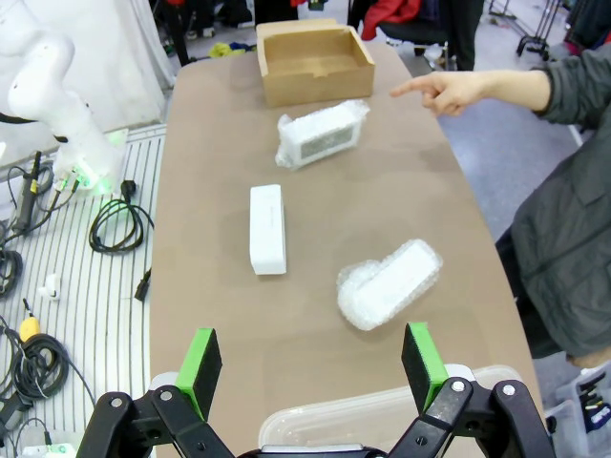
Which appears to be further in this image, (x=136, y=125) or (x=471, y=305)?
(x=136, y=125)

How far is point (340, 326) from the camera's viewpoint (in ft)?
1.650

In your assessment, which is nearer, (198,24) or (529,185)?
(529,185)

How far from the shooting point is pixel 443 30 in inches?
73.79

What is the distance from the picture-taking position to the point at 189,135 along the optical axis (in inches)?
27.79

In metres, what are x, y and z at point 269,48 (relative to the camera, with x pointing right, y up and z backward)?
(-0.090, 0.467, -0.778)

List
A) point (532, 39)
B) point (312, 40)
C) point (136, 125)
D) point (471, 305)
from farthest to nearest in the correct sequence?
point (532, 39) → point (136, 125) → point (312, 40) → point (471, 305)

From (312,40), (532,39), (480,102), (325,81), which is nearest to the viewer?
(325,81)

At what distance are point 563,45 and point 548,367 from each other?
9.249 feet

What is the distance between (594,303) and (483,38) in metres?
3.131

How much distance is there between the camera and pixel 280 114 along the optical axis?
0.725 meters

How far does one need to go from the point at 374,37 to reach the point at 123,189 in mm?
1955

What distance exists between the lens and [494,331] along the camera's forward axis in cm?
48.4

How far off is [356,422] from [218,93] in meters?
0.741

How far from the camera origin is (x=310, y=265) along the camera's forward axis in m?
0.553

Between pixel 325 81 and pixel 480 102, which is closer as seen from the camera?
pixel 325 81

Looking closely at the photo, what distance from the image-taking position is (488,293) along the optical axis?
1.694ft

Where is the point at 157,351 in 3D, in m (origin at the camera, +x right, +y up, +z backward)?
(-0.231, -0.179, -0.488)

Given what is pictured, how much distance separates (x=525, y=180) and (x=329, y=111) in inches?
68.19

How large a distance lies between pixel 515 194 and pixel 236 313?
1821 mm

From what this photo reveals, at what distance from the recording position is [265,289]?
534mm

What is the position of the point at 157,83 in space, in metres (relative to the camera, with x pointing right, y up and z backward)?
(-0.943, 0.969, -1.927)

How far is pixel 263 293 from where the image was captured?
0.532m
